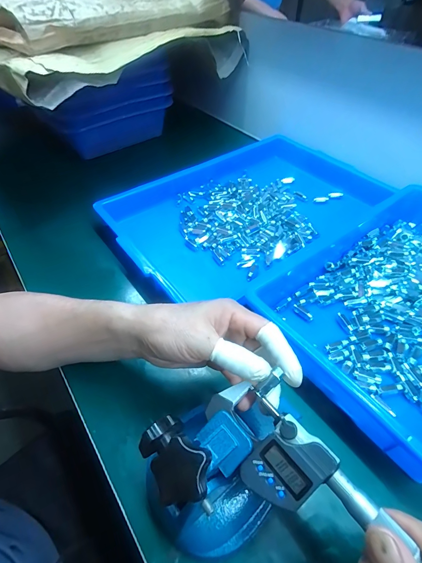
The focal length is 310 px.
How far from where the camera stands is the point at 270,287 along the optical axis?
1.192 feet

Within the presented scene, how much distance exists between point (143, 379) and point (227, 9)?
679 mm

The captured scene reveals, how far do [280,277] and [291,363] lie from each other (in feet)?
0.455

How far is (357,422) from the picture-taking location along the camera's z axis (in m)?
0.300

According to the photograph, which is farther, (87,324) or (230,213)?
(230,213)

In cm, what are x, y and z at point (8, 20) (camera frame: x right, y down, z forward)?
(-26.3, -34.0, 39.9)

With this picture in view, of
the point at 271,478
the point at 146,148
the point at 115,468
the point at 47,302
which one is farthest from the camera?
the point at 146,148

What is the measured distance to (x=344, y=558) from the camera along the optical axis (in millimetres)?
243

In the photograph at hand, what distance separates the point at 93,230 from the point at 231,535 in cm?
44.9

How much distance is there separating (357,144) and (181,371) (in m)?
0.608

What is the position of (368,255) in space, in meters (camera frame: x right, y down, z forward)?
(0.216, -0.035, 0.422)

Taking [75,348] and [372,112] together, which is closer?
[75,348]

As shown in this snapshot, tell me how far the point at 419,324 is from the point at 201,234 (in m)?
0.317

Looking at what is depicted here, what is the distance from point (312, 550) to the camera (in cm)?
24.8

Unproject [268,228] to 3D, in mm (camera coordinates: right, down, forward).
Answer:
(93, -85, 491)

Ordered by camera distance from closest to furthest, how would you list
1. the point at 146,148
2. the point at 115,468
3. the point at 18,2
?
the point at 115,468 → the point at 18,2 → the point at 146,148

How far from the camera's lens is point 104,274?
469 millimetres

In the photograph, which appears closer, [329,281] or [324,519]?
[324,519]

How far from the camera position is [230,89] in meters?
0.720

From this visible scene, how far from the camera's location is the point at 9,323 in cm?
32.0

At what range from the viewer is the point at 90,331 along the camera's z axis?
11.56 inches

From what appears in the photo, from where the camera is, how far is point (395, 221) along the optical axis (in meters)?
0.499

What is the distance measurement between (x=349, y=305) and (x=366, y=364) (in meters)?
0.083
